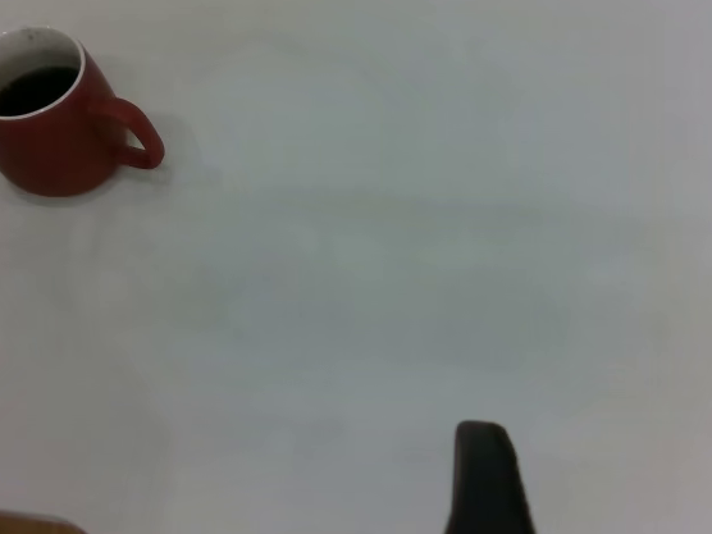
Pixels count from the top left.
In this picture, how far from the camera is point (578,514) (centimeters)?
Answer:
It's 46.2cm away.
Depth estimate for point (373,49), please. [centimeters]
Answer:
Roughly 64.3cm from the viewpoint.
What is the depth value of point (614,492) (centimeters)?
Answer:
That's 46.8cm.
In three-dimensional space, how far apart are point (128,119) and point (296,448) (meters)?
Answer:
Looks like 0.244m.
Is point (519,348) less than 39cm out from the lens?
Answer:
no
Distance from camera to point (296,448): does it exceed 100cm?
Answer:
no
